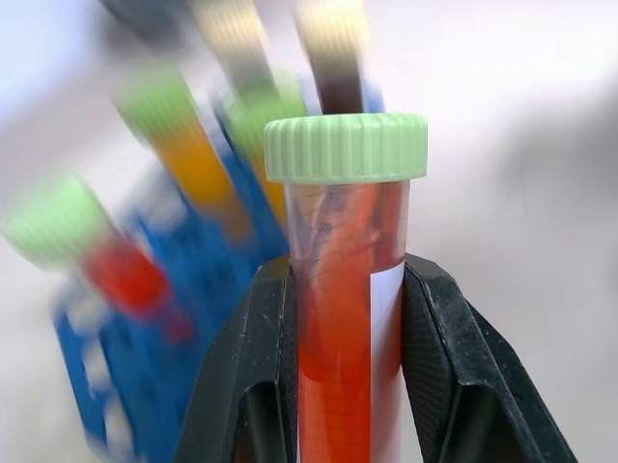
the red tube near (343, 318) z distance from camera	79 millimetres
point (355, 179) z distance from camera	71 millimetres
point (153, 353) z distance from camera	187 millimetres
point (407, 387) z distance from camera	82 millimetres
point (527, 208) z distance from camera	226 millimetres
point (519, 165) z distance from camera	242 millimetres
